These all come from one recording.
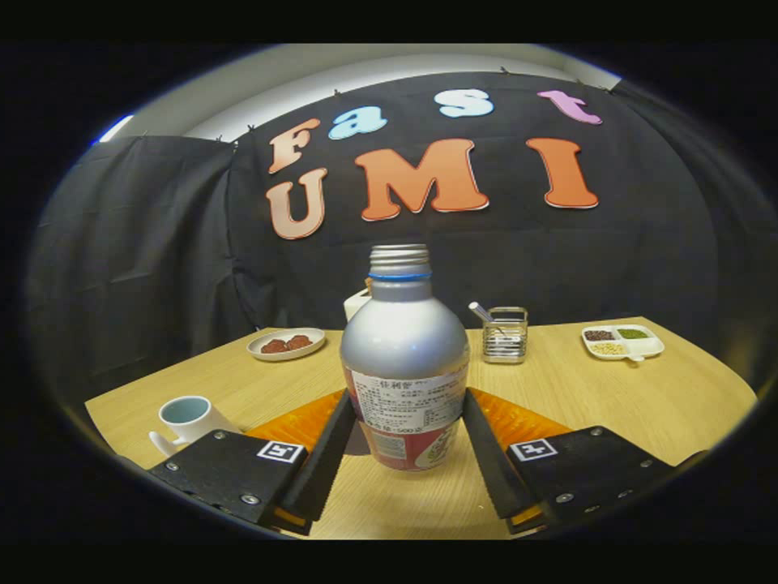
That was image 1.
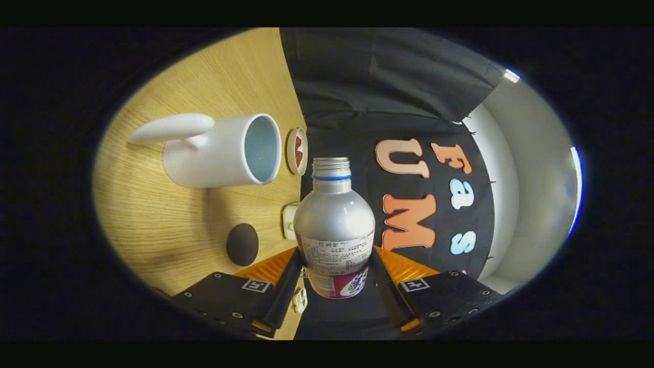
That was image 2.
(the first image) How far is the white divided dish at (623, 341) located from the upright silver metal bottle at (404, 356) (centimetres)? That's roughly 50.6 centimetres.
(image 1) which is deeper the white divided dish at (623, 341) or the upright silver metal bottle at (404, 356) My answer is the white divided dish.
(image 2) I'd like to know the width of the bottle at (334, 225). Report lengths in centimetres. About 5.9 centimetres, judging by the image.
